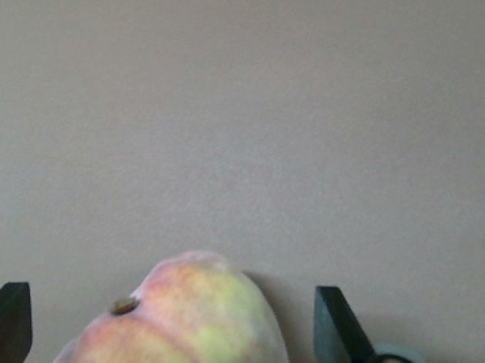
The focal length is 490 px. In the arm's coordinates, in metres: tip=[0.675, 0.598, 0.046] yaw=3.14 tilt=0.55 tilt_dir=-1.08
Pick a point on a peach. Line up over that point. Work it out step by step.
Peach: at (172, 341)
Where the gripper would land: (176, 297)
Error right in the picture: about 0.008 m
Error up in the picture: about -0.012 m
Picture right, in the arm's axes = (cos(yaw), sin(yaw)) = (cos(3.14), sin(3.14)) = (-1.000, 0.002)
Picture up, in the arm's axes = (-sin(yaw), cos(yaw)) = (-0.002, -1.000)
Move = error right * picture right + error up * picture up = 0.008 * (-1.000, 0.002) + (-0.012) * (-0.002, -1.000) = (-0.008, 0.012) m
Goal = tip + move = (0.675, 0.598) + (-0.008, 0.012) = (0.667, 0.610) m
Length of the move = sqrt((-0.008)^2 + 0.012^2) = 0.014 m
Already lined up (within 0.02 m)? 0.014 < 0.02, so yes
